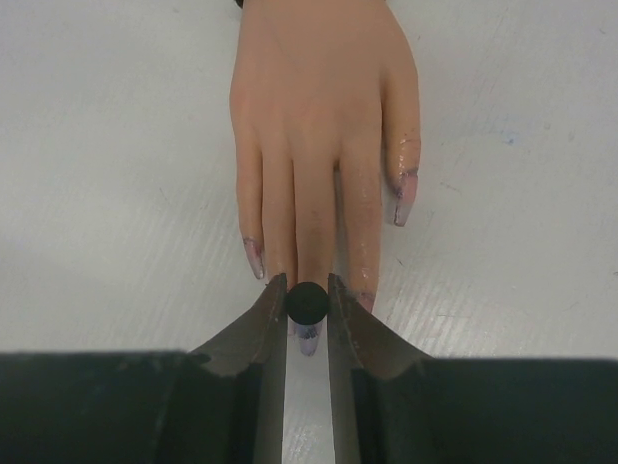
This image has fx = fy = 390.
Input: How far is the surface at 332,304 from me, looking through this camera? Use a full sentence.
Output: From where the picture was taken, the surface at 332,304 is about 11.3cm away.
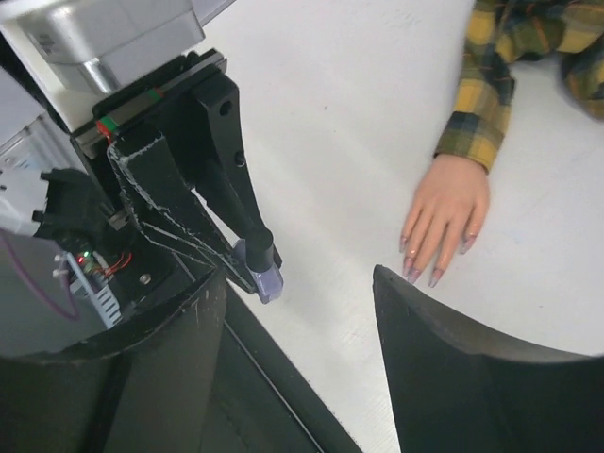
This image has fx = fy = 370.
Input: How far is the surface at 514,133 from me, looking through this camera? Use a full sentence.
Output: From where the picture was taken, the surface at 514,133 is about 48.6cm away.
